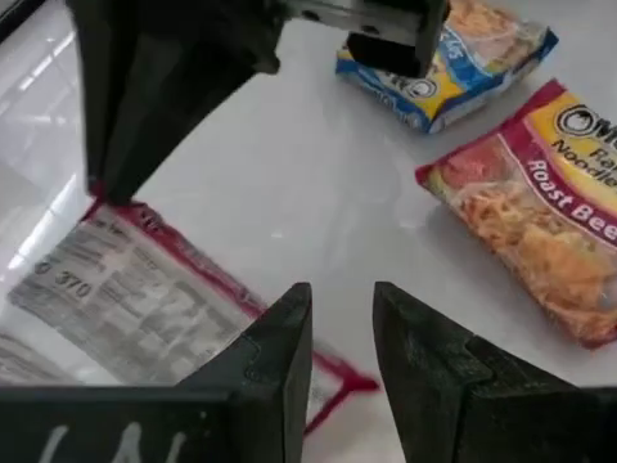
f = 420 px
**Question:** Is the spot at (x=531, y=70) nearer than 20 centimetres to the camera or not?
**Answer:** nope

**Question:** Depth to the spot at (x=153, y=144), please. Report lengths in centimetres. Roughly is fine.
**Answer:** 14 centimetres

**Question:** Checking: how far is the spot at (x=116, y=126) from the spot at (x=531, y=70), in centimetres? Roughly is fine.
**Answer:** 27 centimetres

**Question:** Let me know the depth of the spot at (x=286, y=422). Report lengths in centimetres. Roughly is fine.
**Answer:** 7 centimetres

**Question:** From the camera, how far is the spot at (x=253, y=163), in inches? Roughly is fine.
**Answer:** 12 inches

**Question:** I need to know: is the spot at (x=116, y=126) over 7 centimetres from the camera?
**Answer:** yep

